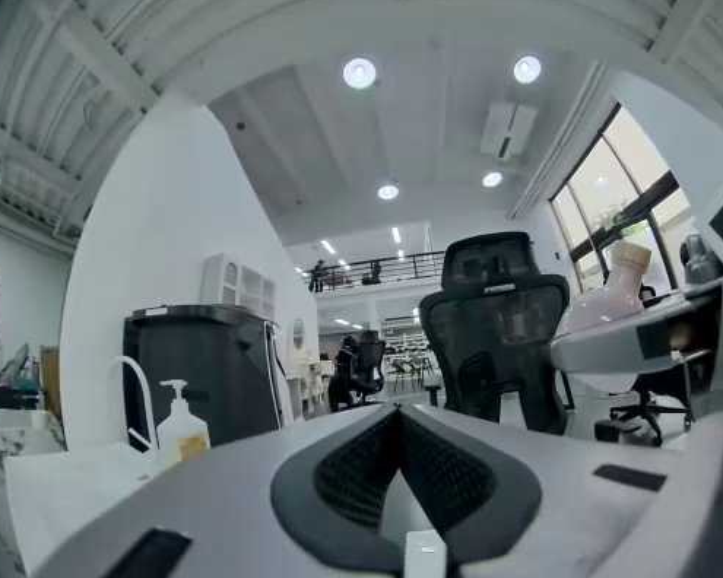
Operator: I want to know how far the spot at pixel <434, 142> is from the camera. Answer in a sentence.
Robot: I'd say 4.39 m.
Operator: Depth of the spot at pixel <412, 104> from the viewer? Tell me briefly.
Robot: 3.59 m.
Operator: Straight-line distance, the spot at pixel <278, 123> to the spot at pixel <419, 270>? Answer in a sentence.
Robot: It comes to 5.06 m.
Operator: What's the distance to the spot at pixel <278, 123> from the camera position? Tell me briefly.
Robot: Maybe 4.01 m.
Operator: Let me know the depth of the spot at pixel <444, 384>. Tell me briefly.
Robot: Maybe 0.73 m.
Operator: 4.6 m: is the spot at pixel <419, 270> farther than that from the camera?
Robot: Yep
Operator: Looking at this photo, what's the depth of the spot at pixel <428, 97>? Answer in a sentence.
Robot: The spot at pixel <428, 97> sits about 3.39 m away.
